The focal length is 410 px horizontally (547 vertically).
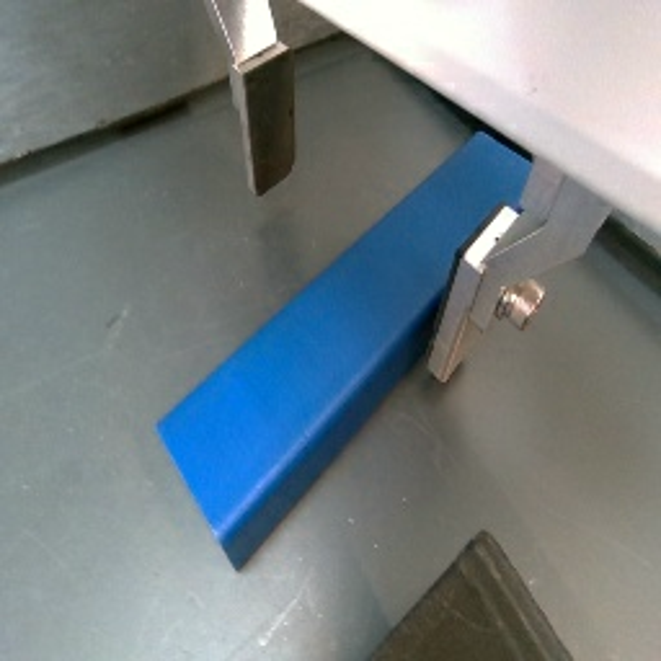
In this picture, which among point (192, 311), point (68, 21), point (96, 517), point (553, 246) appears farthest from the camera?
point (68, 21)

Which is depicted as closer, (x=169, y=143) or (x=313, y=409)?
(x=313, y=409)

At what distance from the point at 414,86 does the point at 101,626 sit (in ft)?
0.747

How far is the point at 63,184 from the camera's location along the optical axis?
0.187m

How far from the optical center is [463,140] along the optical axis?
199 mm

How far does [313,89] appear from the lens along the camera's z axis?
22.3 cm

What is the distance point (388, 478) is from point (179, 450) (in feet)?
0.196

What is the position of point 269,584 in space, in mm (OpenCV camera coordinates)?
(-14, 50, 107)

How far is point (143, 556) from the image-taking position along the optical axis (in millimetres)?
111

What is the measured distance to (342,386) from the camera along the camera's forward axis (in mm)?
111

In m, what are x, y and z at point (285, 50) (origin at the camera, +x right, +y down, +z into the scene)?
(-0.014, -0.081, 0.152)

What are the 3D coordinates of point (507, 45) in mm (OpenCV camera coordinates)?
(29, -34, 63)

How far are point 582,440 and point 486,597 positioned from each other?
73 millimetres

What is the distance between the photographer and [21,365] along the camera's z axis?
14.1cm

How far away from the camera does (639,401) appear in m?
0.131

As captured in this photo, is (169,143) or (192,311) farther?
(169,143)

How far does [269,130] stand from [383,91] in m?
0.088

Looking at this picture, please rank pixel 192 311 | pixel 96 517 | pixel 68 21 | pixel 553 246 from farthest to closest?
pixel 68 21 → pixel 192 311 → pixel 96 517 → pixel 553 246

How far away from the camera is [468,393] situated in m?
0.133

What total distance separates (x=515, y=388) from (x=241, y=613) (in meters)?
0.099

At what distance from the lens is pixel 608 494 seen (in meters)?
0.117

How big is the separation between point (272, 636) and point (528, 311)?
0.091 m

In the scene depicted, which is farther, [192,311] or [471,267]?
[192,311]
